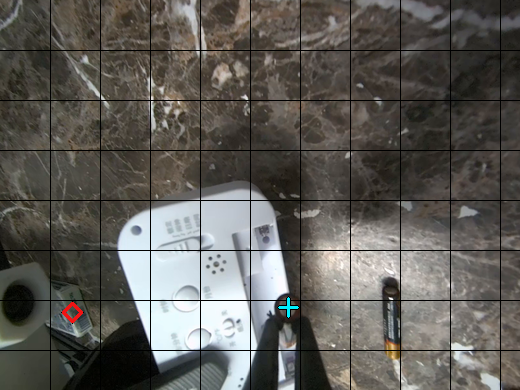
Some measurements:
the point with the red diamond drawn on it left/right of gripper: Left
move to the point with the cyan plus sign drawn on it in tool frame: Right 0.1 cm, up 1.2 cm, back 0.2 cm
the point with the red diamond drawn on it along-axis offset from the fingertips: 13.7 cm
